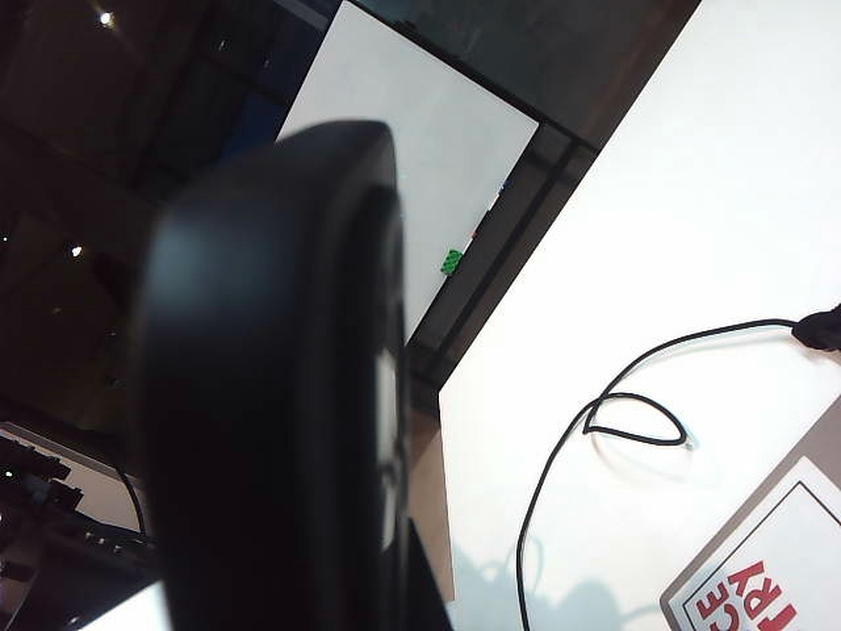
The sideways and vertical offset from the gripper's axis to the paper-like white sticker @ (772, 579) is 14.2 cm to the right and 13.0 cm down.
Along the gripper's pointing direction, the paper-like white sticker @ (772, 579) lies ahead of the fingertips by 8.7 cm.
